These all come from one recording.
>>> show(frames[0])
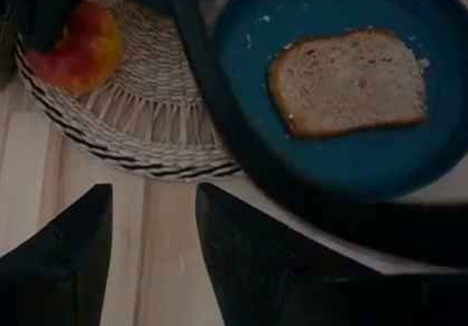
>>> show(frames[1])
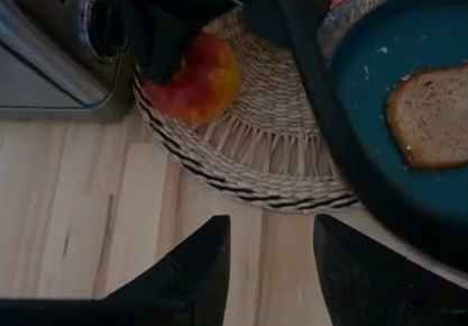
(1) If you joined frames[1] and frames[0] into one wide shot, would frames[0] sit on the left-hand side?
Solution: no
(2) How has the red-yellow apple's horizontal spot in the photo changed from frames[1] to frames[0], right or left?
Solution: left
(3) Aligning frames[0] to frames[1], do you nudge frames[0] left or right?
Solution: right
